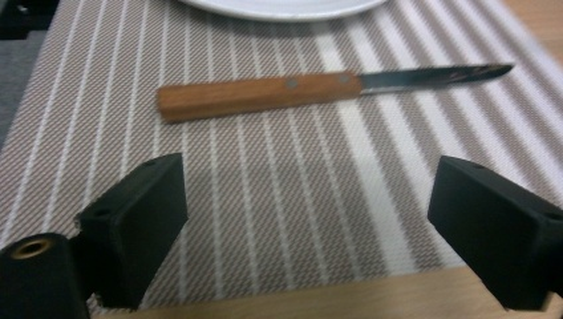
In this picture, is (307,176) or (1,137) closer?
(307,176)

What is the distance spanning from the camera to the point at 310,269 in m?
0.11

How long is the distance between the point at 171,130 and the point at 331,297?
0.10 m

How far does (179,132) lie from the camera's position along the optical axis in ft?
0.44

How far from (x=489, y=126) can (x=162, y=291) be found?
0.562 ft

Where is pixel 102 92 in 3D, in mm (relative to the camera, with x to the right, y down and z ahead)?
(-90, -34, 144)

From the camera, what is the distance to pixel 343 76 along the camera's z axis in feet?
0.49

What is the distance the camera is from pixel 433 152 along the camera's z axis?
14.0 centimetres

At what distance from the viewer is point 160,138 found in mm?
132

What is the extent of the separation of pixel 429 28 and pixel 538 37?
0.247 ft

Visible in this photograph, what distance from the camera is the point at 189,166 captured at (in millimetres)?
127

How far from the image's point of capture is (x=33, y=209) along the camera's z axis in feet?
0.37

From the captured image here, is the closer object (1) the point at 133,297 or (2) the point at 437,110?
(1) the point at 133,297

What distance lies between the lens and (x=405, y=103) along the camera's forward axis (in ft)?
0.51

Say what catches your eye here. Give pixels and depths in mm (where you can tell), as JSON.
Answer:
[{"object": "placemat", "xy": [266, 200], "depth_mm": 121}, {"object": "plate", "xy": [286, 7]}]

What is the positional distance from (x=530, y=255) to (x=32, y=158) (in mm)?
173

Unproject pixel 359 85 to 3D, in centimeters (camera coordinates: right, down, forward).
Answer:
(4.0, -3.8, 14.8)

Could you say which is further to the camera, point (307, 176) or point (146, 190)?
point (307, 176)
